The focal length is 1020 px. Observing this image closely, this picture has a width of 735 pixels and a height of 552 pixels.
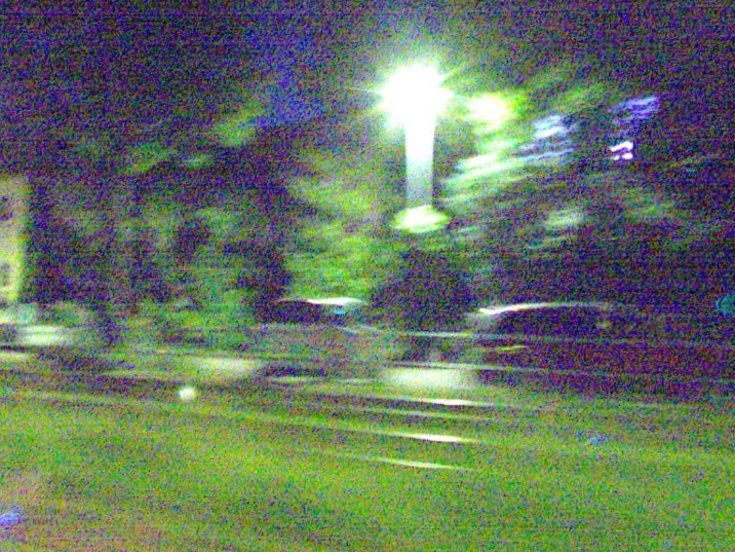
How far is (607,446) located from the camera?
32.4 feet

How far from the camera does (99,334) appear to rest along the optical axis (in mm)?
20332

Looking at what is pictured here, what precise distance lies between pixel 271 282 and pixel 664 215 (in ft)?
46.1

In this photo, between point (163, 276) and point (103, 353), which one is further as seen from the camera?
point (163, 276)

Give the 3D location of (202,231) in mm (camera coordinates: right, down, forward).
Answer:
(-4506, -1174, 27486)

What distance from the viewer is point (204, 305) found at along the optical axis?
1116 inches

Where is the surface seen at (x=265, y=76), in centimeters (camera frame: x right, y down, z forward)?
(-208, -387, 2041)

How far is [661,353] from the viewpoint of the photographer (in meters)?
14.5

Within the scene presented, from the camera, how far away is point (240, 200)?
1135 inches

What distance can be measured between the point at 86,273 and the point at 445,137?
11624 mm

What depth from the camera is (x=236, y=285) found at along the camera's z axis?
2998 cm

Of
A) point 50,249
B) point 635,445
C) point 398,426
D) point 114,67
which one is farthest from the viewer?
point 50,249

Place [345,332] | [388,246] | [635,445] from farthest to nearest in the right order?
[388,246] > [345,332] > [635,445]

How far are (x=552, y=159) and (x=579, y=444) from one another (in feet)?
45.0

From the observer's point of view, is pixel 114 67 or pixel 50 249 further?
pixel 50 249

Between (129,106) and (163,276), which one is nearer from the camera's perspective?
(129,106)

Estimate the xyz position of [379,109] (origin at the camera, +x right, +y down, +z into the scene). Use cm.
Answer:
(24, -427, 2739)

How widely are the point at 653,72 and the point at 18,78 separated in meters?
13.3

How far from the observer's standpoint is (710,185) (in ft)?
66.4

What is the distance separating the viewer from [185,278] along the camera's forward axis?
2824 cm

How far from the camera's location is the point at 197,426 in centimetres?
1106

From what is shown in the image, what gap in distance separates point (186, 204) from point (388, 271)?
19.7ft

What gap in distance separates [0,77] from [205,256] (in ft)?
29.6
